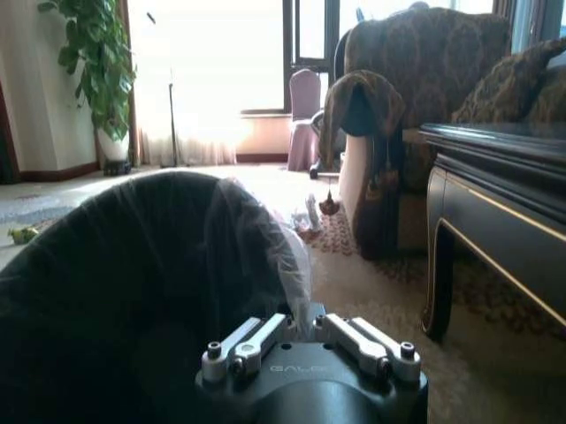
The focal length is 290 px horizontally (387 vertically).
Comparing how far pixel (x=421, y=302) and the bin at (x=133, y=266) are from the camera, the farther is pixel (x=421, y=302).
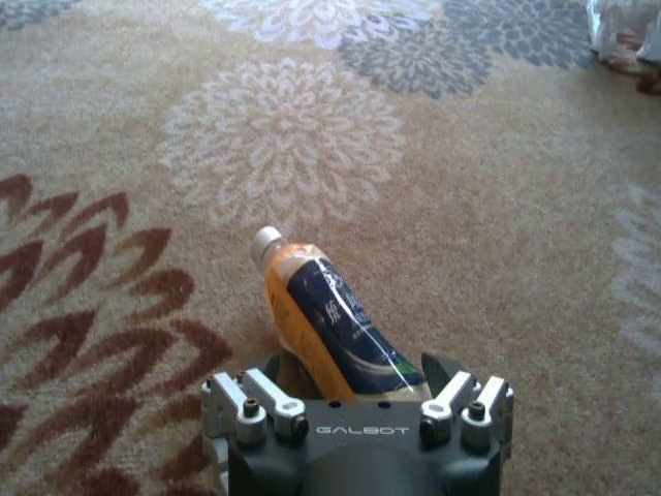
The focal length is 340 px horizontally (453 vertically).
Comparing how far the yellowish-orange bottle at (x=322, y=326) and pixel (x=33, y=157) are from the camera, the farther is pixel (x=33, y=157).
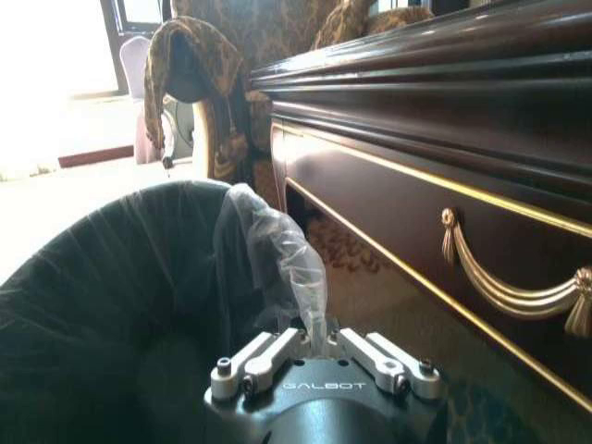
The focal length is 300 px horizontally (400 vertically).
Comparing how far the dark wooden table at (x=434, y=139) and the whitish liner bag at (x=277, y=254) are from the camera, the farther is the dark wooden table.
